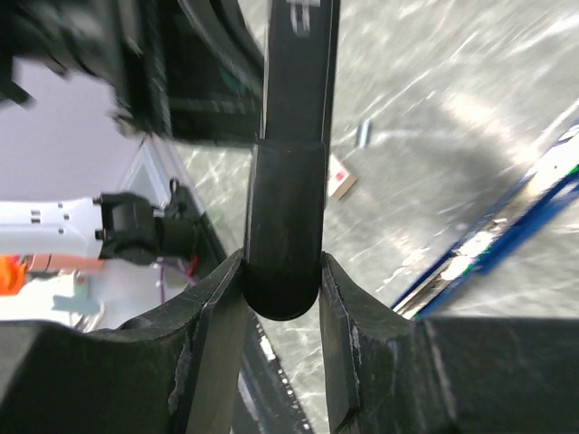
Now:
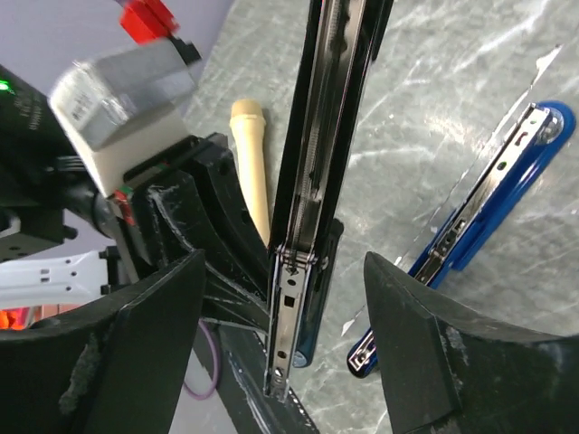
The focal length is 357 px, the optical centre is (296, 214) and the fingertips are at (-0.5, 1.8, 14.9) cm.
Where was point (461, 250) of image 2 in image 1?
[490, 255]
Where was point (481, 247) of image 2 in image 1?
[512, 255]
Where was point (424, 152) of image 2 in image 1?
[464, 139]
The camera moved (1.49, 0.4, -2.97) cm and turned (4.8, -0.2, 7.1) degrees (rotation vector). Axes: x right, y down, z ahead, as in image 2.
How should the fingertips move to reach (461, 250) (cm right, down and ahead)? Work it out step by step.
Match in image 1: (490, 255)
Lens distortion: small
With the camera's turn undone = (490, 255) rotated by (-4.8, 0.2, -7.1) degrees = (499, 261)
Shift in x = 499 − 461 = 38 px
Pixels from centre = 499 − 296 = 203 px
Depth = (focal length × move right − pixels from centre × move ahead) ÷ shift = (357 × 1.49 − 203 × (-2.97)) ÷ 38 = (531.93 − (-602.91)) ÷ 38 = 1134.84 ÷ 38 = 29.9 cm
Right of the camera = (x − centre x) × depth ÷ focal length = (461 − 296) × 29.9 ÷ 357 = 13.8 cm
Down from the camera = (y − centre y) × depth ÷ focal length = (250 − 214) × 29.9 ÷ 357 = 3.0 cm
Offset = (right, down, depth) − fingertips = (13.8, 3.0, 29.9) − (-0.5, 1.8, 14.9) = (14.3, 1.2, 15.0) cm
Would closing now pinch that exact spot? no
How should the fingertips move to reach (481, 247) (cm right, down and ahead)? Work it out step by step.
Match in image 1: (512, 255)
Lens distortion: small
With the camera's turn undone = (512, 255) rotated by (-4.8, 0.2, -7.1) degrees = (521, 258)
Shift in x = 521 − 481 = 40 px
Pixels from centre = 521 − 296 = 225 px
Depth = (focal length × move right − pixels from centre × move ahead) ÷ shift = (357 × 1.49 − 225 × (-2.97)) ÷ 40 = (531.93 − (-668.25)) ÷ 40 = 1200.18 ÷ 40 = 30.0 cm
Right of the camera ≈ 15.7 cm
Down from the camera ≈ 2.7 cm
Offset = (right, down, depth) − fingertips = (15.7, 2.7, 30.0) − (-0.5, 1.8, 14.9) = (16.2, 0.9, 15.1) cm
Would closing now pinch that exact spot? no
